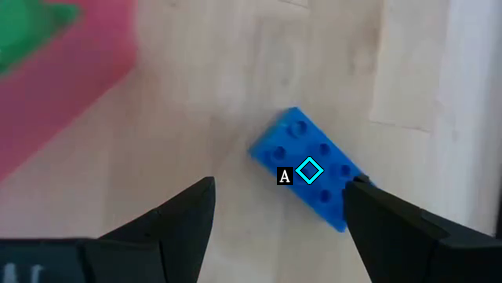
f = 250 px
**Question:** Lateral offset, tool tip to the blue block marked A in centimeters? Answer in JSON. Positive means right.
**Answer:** {"right_cm": 1.8}

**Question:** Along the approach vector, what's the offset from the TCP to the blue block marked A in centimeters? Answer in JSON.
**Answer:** {"answer_cm": 1.6}

